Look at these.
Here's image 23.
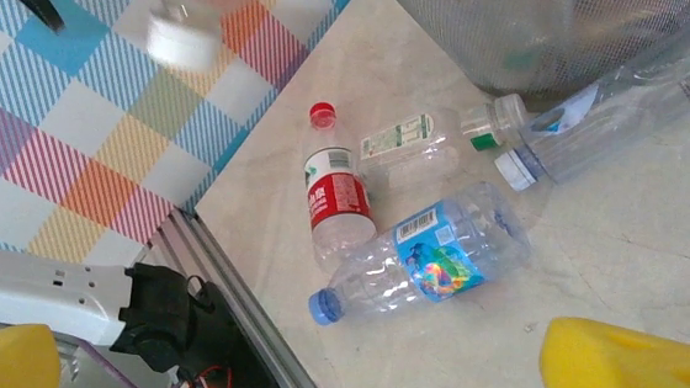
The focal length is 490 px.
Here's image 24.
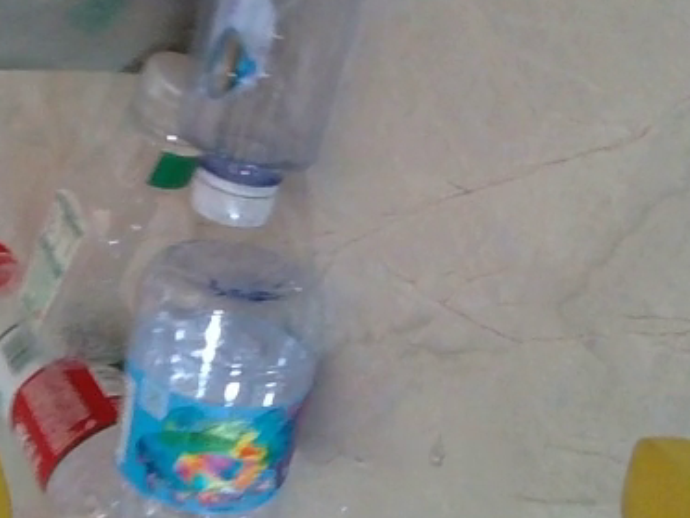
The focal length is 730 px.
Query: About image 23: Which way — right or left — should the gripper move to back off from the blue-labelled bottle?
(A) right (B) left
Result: (B)
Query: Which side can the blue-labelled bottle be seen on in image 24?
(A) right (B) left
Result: (B)
